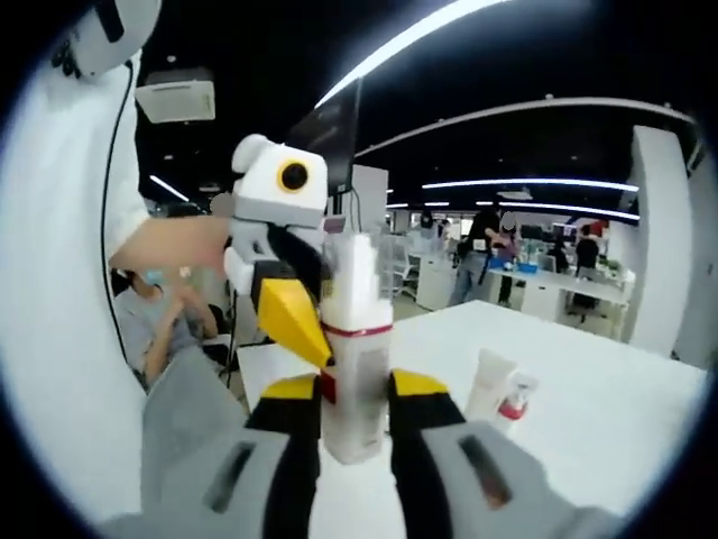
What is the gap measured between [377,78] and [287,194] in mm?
2820

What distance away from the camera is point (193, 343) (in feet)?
2.480

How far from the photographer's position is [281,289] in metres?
0.109

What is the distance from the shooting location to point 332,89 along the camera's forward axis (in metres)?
1.901

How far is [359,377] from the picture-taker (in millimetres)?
95

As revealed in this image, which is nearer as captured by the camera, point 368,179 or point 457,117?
point 457,117

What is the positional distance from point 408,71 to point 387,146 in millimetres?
2216

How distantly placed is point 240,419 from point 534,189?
6.533 meters

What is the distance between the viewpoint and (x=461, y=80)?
1733 mm

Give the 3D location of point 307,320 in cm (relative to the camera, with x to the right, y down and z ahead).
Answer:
(-2.2, 2.3, 10.1)

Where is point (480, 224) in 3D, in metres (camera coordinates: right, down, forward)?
(1.294, -0.461, 2.189)

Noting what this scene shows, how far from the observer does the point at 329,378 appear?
0.322ft

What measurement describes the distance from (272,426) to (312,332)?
4.4 centimetres

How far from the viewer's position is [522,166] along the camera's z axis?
3331 mm

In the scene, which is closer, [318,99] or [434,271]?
[318,99]

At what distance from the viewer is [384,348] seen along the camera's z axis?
100mm

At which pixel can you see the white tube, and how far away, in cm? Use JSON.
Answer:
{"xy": [487, 389], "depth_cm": 25.5}
